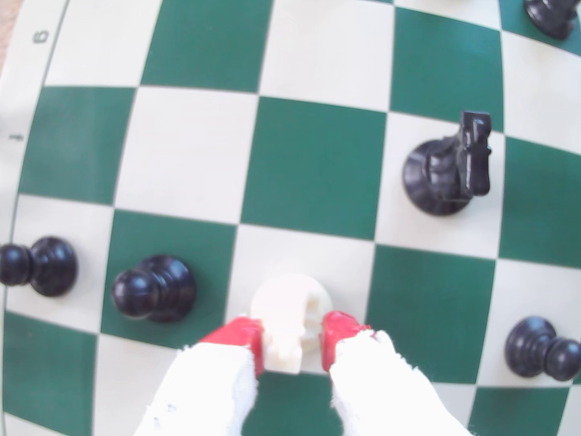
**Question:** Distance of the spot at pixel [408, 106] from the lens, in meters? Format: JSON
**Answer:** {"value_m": 0.137}

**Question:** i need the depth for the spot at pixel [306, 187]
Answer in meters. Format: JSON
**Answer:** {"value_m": 0.136}

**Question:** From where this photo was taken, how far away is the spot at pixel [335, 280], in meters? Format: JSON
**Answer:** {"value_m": 0.133}

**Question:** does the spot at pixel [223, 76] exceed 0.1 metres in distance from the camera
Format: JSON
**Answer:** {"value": true}

